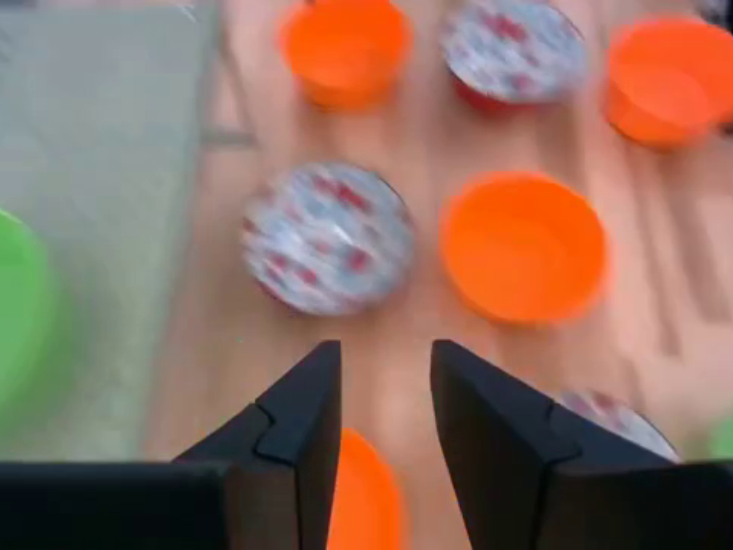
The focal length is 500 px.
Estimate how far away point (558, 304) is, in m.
0.361
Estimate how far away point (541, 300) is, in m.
0.374
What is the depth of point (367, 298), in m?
0.365
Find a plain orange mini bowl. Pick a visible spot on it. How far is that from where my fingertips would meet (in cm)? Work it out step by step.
Where the fingertips would meet: pixel (389, 366), depth ≈ 11.0 cm
Plain orange mini bowl: pixel (521, 234), depth ≈ 39.8 cm
Ahead = object depth − fingertip depth = 39.8 − 11.0 = 28.8 cm
Right of the fingertips ≈ 13.3 cm
Down from the fingertips ≈ -5.6 cm
Straight-line distance = √(ahead² + right² + down²) = √(28.8² + 13.3² + (-5.6)²) = 32.2 cm
